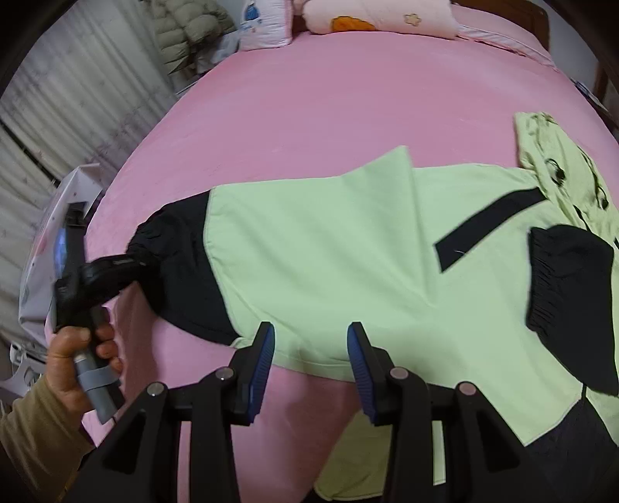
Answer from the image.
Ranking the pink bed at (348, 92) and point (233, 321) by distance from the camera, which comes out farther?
pink bed at (348, 92)

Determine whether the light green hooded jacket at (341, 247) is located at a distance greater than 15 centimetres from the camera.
yes

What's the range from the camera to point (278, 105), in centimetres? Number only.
39.5

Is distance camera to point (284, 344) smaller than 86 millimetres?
no

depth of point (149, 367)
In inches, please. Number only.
9.2

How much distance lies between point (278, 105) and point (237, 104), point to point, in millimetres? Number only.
134

